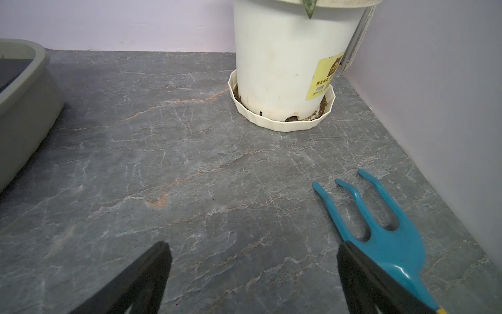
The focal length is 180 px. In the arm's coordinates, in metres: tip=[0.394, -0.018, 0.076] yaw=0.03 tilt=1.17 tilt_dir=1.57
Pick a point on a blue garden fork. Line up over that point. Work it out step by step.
Blue garden fork: at (394, 249)
Where the gripper would land: (247, 273)
Error right in the picture ≈ 0.126 m
Error up in the picture ≈ 0.017 m
Picture right, in the arm's axes = (cos(yaw), sin(yaw)) = (cos(0.03), sin(0.03)) = (1.000, 0.030)
Picture up, in the arm's axes = (-sin(yaw), cos(yaw)) = (-0.030, 1.000)
Move = error right × picture right + error up × picture up = 0.126 × (1.000, 0.030) + 0.017 × (-0.030, 1.000) = (0.125, 0.021) m
New position = tip + move = (0.394, -0.018) + (0.125, 0.021) = (0.519, 0.003) m
Distance to move = √(0.125² + 0.021²) = 0.127 m
Lined up to begin with (within 0.02 m)? 0.127 ≥ 0.02, so no
